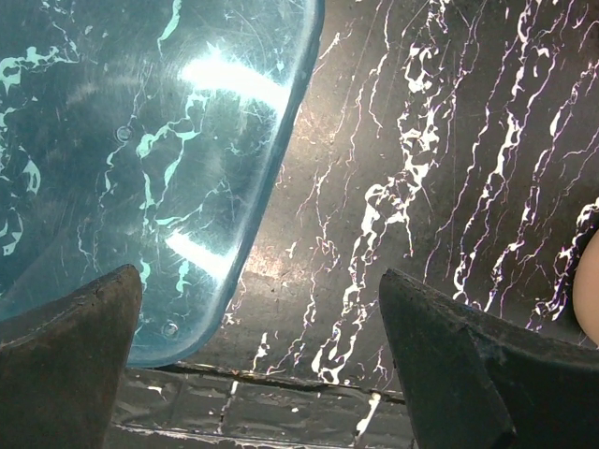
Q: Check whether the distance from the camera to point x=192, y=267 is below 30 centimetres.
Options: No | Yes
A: No
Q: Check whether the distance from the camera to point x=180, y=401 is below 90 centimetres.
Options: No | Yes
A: Yes
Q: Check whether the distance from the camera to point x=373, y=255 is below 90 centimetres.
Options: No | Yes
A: Yes
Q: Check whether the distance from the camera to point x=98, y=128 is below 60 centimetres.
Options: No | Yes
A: Yes
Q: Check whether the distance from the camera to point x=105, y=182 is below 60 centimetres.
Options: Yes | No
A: Yes
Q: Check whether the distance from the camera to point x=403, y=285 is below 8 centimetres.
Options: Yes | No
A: No
